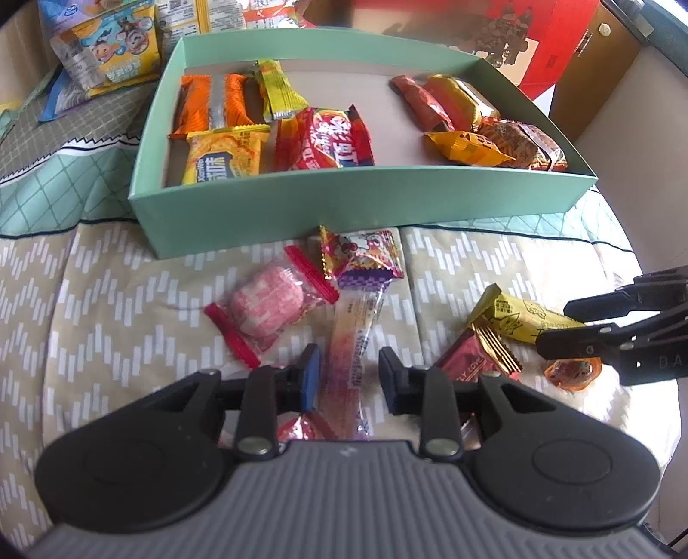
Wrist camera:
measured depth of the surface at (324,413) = 143 mm
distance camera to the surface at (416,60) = 330 mm
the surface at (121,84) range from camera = 245 mm
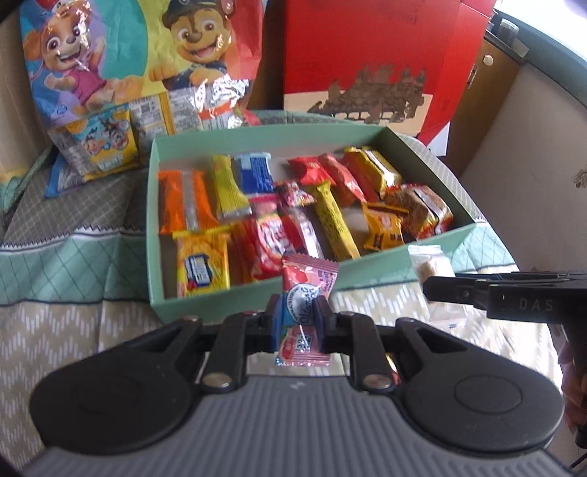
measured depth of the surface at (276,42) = 374 mm
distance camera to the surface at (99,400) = 42 mm
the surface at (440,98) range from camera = 541 mm
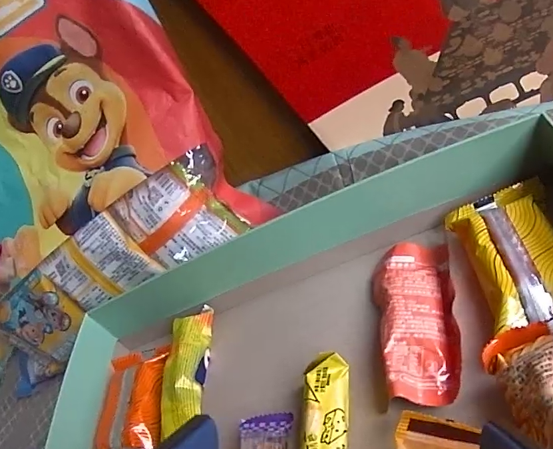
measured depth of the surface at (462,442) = 185 mm
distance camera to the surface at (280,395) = 293 mm
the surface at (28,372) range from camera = 510 mm
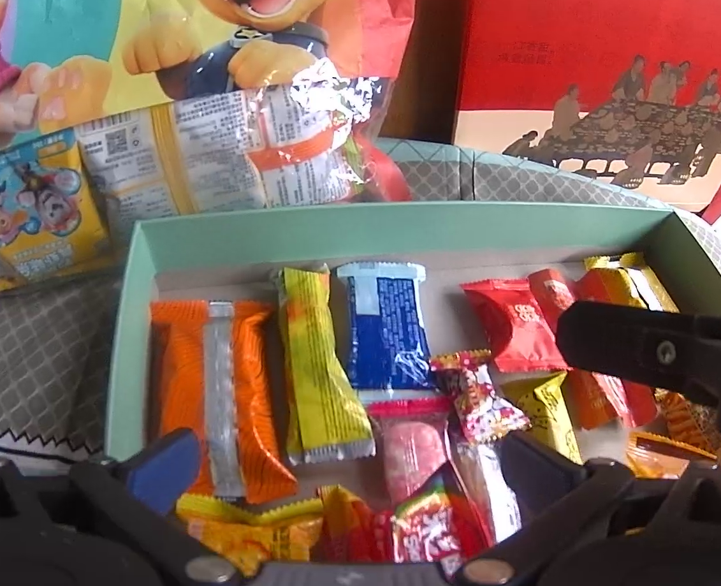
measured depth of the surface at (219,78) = 223 mm
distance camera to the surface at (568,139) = 372 mm
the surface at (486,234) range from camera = 295 mm
